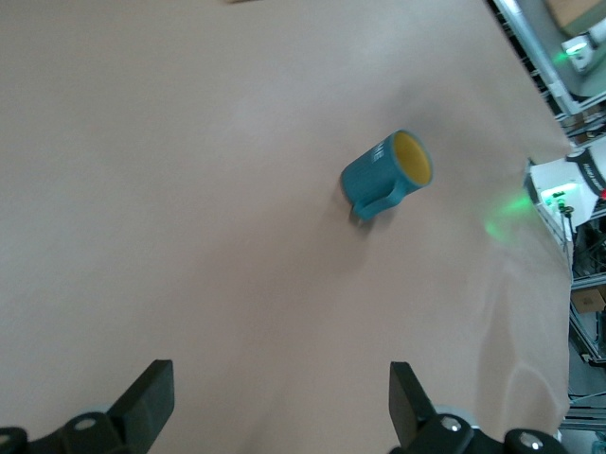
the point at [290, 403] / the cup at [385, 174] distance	280 mm
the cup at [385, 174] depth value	451 mm
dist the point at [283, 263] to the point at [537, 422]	549 mm
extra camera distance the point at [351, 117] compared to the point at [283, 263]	178 mm
